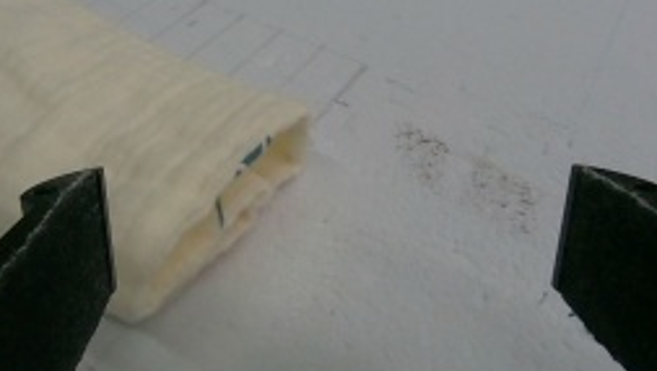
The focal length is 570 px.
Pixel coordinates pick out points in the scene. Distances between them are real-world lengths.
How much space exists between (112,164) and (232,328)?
2.04 inches

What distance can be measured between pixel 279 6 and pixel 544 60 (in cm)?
10.9

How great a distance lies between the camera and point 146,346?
13.8 centimetres

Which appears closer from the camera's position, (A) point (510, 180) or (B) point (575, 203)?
(B) point (575, 203)

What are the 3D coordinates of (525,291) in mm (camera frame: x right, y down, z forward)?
(53, 29, 158)

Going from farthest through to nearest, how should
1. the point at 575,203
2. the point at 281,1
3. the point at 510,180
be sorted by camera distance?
the point at 281,1, the point at 510,180, the point at 575,203

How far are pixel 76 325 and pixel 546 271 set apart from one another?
12.7cm

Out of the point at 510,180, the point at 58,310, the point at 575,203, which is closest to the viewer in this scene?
the point at 58,310

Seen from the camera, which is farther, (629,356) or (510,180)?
(510,180)

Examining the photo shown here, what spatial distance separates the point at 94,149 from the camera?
0.468ft

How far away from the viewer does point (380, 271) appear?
0.520 feet

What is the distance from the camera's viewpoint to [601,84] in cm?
22.0

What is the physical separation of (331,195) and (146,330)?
6.7 centimetres

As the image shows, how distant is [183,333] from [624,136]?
0.160 metres

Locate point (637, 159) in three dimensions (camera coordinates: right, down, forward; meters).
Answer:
(0.101, -0.009, 0.195)

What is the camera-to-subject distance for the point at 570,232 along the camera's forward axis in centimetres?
10.0

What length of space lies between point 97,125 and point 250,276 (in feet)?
0.192

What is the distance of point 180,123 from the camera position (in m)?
0.150

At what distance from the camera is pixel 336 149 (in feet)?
0.614

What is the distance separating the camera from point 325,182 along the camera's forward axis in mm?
177

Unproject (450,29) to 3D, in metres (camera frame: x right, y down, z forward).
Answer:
(0.049, -0.064, 0.236)

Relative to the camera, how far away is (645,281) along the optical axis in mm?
83

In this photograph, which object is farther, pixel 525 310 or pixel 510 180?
pixel 510 180
